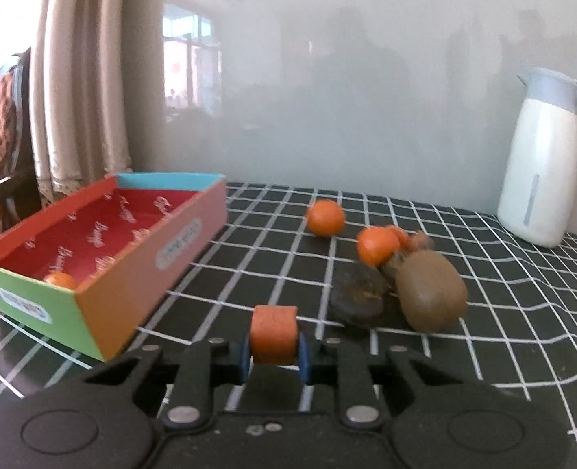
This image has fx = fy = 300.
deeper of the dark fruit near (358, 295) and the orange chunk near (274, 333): The dark fruit.
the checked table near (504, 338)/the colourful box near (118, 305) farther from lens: The checked table.
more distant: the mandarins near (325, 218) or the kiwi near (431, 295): The mandarins.
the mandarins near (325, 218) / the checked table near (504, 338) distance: 0.21 m.
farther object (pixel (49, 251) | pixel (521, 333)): Pixel (49, 251).
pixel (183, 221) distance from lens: 0.24 m.
